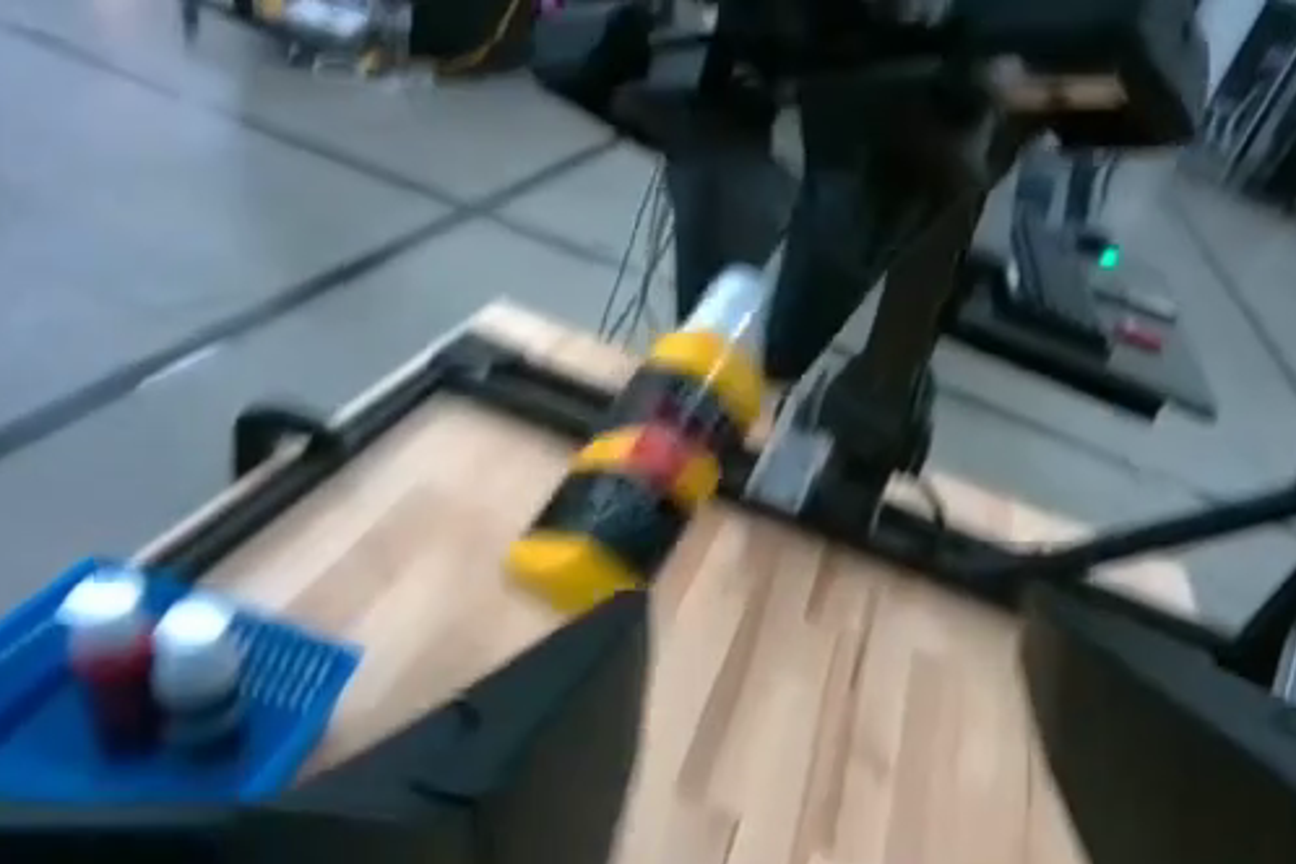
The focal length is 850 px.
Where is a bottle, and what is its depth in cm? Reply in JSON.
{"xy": [594, 547], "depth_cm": 18.6}
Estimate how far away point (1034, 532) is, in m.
0.809
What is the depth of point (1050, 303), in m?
1.081
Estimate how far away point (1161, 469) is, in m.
2.910
